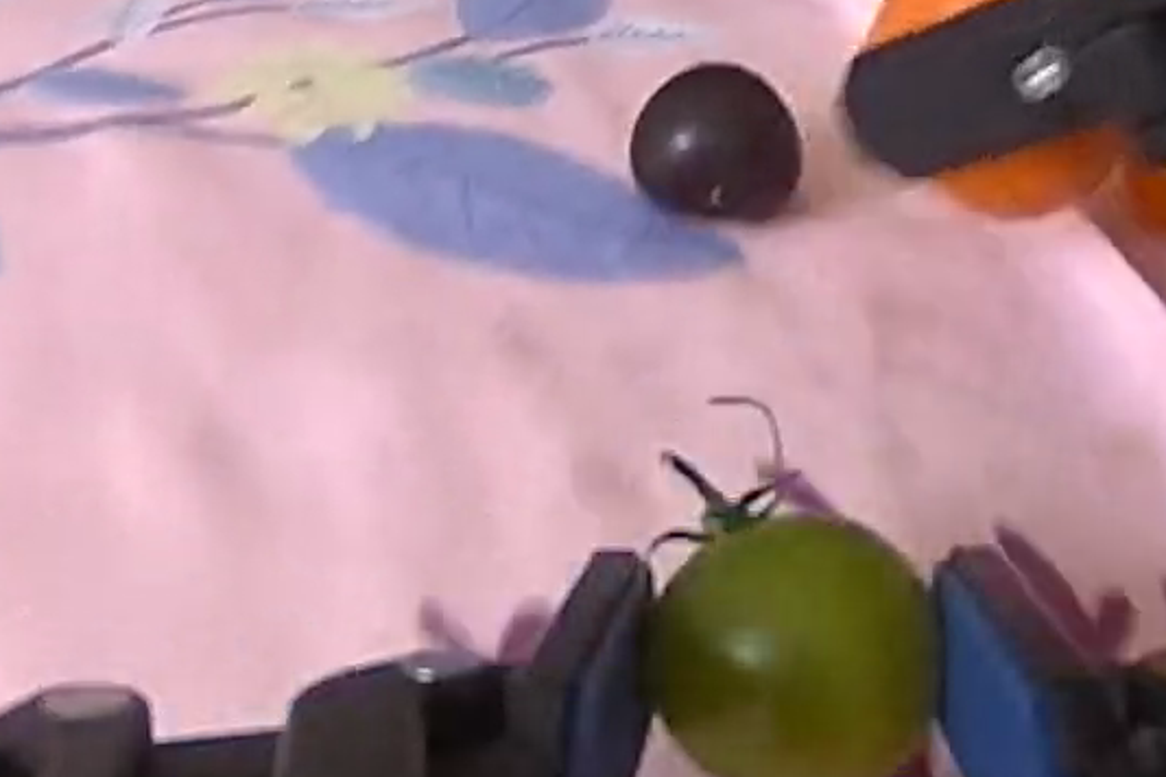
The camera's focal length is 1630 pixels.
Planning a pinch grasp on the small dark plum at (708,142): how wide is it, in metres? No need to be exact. It measures about 0.03 metres.
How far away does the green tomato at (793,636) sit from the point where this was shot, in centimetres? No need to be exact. The depth is 14 centimetres.
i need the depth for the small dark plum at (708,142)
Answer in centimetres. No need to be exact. Roughly 25 centimetres from the viewpoint.
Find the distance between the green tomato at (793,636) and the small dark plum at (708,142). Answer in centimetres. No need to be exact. About 12 centimetres.
